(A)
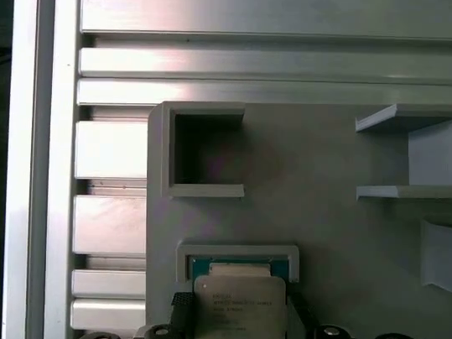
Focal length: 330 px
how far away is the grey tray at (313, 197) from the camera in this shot approximately 6.7 inches
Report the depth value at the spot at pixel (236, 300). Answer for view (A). approximately 5.9 inches
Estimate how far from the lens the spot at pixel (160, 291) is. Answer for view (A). approximately 6.6 inches
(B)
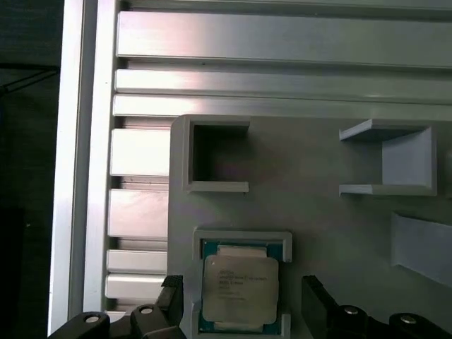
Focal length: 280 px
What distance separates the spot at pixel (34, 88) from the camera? approximately 40.6 inches
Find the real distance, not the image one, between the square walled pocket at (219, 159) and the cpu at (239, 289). approximately 3.1 inches
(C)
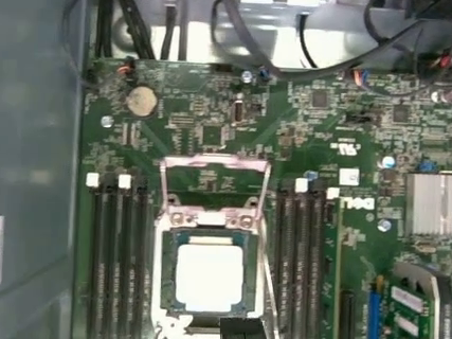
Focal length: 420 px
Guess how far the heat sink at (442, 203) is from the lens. approximately 11.3 inches
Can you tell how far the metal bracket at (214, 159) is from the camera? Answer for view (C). approximately 11.2 inches
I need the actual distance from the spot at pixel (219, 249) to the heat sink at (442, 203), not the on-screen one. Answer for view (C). approximately 6.1 inches
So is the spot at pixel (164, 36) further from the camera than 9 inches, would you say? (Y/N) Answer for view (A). N
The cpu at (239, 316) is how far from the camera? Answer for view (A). approximately 5.9 inches
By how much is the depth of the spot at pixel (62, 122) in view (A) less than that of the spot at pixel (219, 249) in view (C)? 4.0 inches
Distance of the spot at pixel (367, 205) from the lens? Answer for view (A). approximately 6.8 inches
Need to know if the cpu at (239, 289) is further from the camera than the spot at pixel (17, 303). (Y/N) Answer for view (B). N
